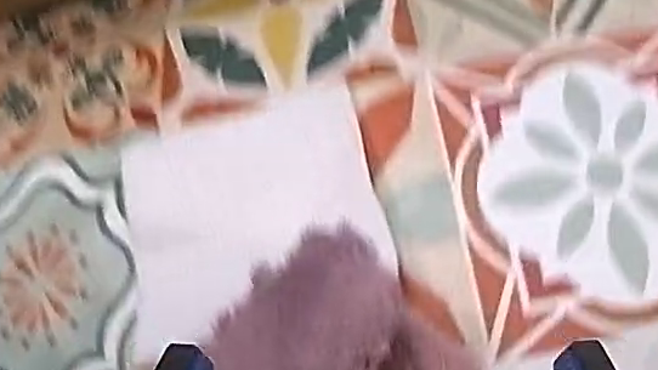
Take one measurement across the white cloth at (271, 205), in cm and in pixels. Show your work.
Real size ~ 7.9 cm
Endpoints: (133, 254), (368, 172)
Size in pixels = sqrt((368 - 133)**2 + (254 - 172)**2) = 249 px
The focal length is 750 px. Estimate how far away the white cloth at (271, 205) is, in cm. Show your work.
Depth = focal length * real size / size in pixels = 750 * 7.9 / 249 = 23.8 cm
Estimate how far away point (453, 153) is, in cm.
22.8
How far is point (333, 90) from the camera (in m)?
0.246
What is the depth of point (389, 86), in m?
0.243
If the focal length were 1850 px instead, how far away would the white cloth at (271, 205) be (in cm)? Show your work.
Depth = focal length * real size / size in pixels = 1850 * 7.9 / 249 = 58.7 cm
